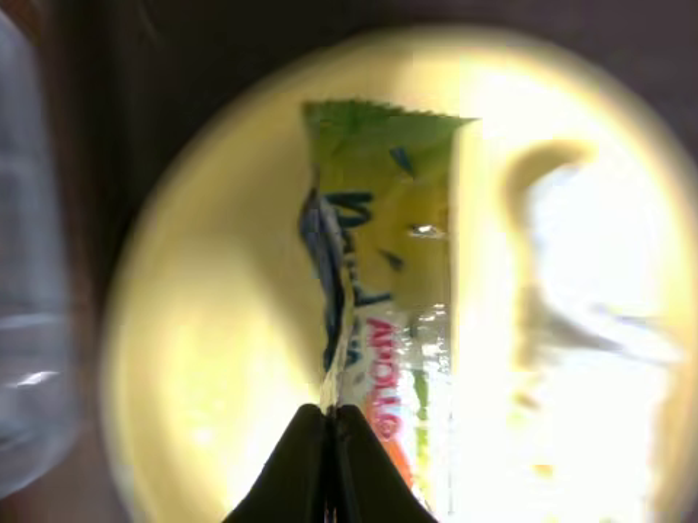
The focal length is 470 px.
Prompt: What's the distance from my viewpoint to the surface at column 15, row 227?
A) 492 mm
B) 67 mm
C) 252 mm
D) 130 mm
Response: D

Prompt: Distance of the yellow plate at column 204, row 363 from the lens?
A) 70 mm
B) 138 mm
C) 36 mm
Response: B

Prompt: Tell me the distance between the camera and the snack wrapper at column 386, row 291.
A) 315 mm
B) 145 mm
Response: B

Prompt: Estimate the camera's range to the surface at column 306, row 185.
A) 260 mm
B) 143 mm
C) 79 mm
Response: B

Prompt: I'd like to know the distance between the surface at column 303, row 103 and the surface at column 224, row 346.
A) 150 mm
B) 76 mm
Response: B

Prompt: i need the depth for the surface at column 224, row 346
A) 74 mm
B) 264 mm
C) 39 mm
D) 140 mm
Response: D

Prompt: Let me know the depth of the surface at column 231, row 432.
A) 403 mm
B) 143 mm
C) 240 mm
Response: B

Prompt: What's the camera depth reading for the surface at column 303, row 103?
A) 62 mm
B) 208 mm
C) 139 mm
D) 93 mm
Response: C

